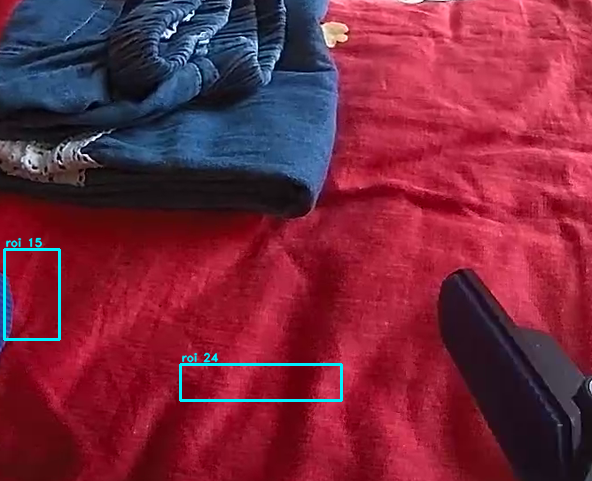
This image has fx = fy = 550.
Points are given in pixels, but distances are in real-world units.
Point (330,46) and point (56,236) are 184 mm apart.
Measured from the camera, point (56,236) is 237 mm away.
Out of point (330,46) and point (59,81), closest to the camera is point (59,81).
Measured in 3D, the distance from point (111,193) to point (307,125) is 96 mm.
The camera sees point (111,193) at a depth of 240 mm.
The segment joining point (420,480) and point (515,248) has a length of 101 mm.
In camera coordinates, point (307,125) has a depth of 242 mm.
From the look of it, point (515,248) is 219 mm from the camera.
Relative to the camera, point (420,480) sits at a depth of 181 mm.
